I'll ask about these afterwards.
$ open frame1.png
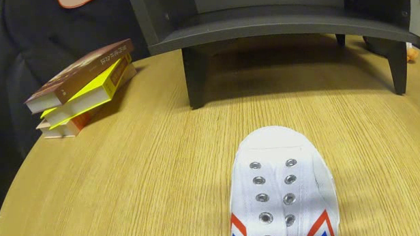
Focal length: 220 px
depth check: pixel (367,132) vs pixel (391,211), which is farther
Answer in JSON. {"estimate": "pixel (367,132)"}
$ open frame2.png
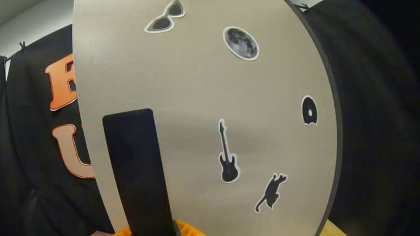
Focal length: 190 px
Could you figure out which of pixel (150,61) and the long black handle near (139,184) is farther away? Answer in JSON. {"estimate": "pixel (150,61)"}
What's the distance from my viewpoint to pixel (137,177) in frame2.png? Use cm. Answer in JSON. {"estimate_cm": 10.8}
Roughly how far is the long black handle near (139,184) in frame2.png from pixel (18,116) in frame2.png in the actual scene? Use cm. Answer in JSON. {"estimate_cm": 111.1}
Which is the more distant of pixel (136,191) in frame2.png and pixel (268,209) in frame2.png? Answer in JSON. {"estimate": "pixel (268,209) in frame2.png"}
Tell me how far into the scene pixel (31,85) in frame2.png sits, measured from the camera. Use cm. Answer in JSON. {"estimate_cm": 64.8}
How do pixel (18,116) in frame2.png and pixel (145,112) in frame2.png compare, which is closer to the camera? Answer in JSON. {"estimate": "pixel (145,112) in frame2.png"}
